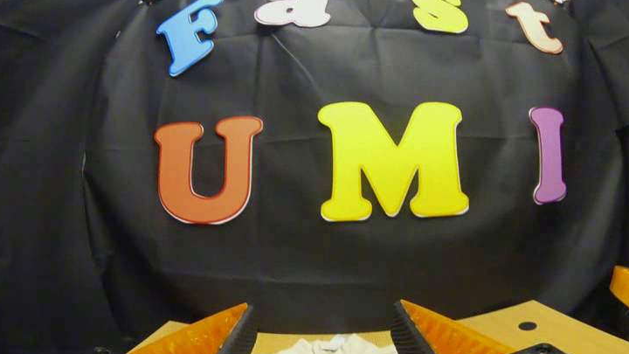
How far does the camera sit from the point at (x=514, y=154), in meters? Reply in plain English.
Measured from the camera, the point at (x=514, y=154) is 0.545 meters away.
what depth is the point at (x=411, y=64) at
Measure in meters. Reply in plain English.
In camera coordinates, the point at (x=411, y=64) has a depth of 0.604 meters.
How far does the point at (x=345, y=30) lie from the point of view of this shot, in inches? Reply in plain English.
The point at (x=345, y=30) has a depth from the camera of 25.4 inches.
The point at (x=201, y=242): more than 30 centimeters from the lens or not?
Yes.
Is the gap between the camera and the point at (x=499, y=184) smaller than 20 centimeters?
No.
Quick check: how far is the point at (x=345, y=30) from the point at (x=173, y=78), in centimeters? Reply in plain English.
The estimated distance from the point at (x=173, y=78) to the point at (x=345, y=30) is 49.9 centimeters.
